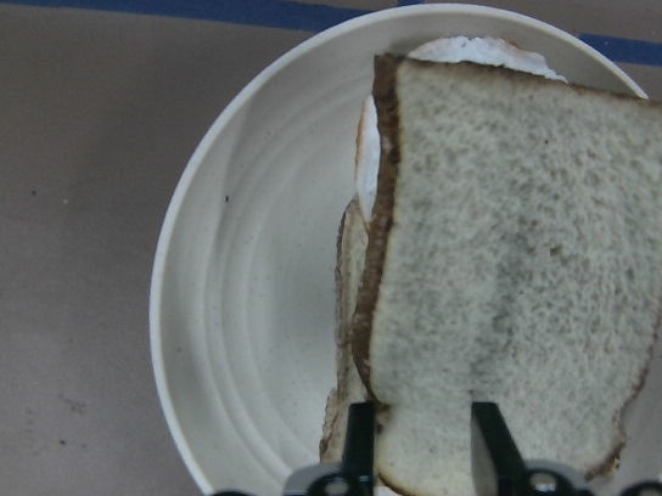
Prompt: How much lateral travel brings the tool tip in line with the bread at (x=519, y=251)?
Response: 2.9 cm right

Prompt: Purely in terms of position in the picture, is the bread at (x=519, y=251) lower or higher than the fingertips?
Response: higher

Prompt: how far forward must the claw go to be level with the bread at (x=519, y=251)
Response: 1.4 cm

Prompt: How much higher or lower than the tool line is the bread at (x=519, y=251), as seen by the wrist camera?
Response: 5.1 cm up

